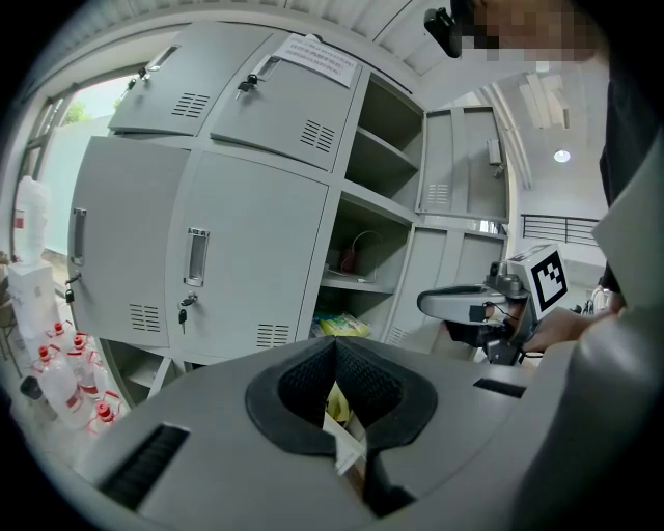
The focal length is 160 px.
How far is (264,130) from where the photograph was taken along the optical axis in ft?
0.786

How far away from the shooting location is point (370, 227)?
699 millimetres

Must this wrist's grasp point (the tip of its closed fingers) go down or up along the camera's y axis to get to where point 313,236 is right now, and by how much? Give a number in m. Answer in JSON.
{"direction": "up", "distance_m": 0.108}

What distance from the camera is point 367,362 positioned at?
7.5 cm

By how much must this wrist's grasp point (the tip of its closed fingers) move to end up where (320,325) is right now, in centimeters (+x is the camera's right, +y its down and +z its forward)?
(-5.3, 16.5, 41.3)

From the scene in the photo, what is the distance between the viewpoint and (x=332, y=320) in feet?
1.751

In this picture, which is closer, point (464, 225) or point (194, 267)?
point (194, 267)

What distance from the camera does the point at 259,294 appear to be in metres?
0.298

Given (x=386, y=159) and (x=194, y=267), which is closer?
(x=194, y=267)

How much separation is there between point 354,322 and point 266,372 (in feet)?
1.772

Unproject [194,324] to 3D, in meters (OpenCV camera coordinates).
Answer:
(-0.288, 0.128, 0.250)

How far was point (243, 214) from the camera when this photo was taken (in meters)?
0.263

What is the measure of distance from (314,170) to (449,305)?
331 mm

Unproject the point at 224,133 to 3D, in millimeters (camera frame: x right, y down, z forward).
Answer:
(-205, -246, 209)

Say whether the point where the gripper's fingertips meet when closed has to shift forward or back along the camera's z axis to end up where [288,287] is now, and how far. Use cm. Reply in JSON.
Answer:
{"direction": "forward", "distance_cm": 20.9}

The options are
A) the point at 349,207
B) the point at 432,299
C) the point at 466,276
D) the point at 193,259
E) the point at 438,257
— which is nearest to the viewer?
the point at 432,299

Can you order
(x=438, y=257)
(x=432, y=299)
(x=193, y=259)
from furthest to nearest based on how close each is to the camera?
(x=438, y=257) > (x=193, y=259) > (x=432, y=299)

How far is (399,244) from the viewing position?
0.526 m

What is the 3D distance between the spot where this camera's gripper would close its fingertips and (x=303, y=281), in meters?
0.231

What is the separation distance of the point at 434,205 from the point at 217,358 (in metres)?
0.693

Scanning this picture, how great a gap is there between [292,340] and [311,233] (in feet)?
0.822

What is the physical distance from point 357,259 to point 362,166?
1.401 ft

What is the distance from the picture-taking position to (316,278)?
1.115 ft

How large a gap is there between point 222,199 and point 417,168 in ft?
1.983

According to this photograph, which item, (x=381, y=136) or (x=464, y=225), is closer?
(x=464, y=225)

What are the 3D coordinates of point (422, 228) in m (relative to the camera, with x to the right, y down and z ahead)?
(0.264, -0.101, 0.419)

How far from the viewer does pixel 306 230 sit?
31.5 cm
